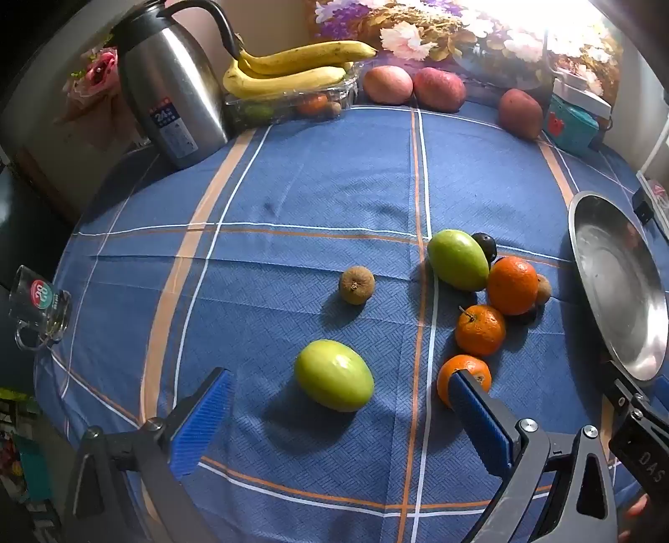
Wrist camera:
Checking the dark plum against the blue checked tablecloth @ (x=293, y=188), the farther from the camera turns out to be the blue checked tablecloth.
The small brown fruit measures 2.5 centimetres across.
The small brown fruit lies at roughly 17.3 centimetres from the camera.
